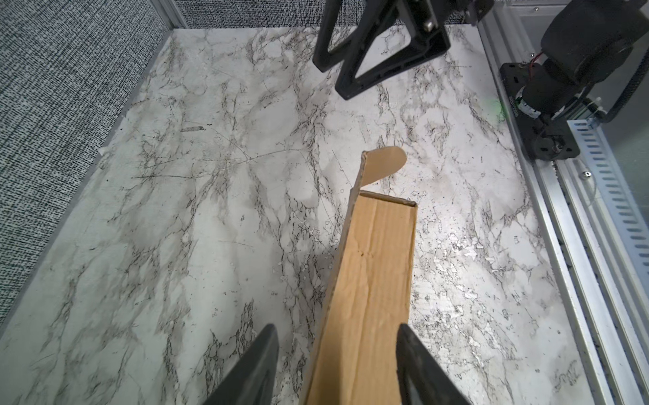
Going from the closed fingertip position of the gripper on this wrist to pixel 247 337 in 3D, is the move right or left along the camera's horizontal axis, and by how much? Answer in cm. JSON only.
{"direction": "left", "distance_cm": 10.0}

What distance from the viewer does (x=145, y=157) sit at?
38.0cm

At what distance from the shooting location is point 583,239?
29.8cm

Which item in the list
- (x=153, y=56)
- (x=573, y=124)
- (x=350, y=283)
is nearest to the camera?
(x=350, y=283)

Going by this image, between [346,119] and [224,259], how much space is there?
0.927ft

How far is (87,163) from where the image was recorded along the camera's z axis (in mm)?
381

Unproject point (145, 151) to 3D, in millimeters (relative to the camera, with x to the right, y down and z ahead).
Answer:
(-317, -87, 385)

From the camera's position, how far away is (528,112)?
0.363m

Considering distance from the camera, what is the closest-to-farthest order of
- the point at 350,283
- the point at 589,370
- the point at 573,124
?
the point at 350,283
the point at 589,370
the point at 573,124

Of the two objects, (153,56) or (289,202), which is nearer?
(289,202)

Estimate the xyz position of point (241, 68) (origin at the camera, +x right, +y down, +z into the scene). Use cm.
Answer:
(-18.3, -26.2, 46.0)

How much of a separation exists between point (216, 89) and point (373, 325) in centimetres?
48.3

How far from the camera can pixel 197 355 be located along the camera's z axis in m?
0.262

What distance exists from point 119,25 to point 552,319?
83.5cm

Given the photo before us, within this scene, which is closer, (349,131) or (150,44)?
(349,131)

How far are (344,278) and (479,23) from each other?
2.013 ft

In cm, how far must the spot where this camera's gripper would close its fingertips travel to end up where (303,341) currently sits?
19.7

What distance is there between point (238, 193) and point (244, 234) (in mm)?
64

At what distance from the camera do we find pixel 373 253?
14.1 centimetres

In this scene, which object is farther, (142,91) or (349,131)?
(142,91)

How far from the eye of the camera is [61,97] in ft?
1.199

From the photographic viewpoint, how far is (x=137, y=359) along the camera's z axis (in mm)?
263

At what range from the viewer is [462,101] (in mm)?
399

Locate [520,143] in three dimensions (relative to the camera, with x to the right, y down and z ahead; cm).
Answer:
(29.7, -9.2, 35.8)

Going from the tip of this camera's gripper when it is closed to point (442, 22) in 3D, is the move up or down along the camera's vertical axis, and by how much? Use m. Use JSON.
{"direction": "up", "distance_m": 0.157}

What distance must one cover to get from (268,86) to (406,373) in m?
0.472

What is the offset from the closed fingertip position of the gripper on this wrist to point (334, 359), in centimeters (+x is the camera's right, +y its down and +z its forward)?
(0.1, 2.6, 2.5)
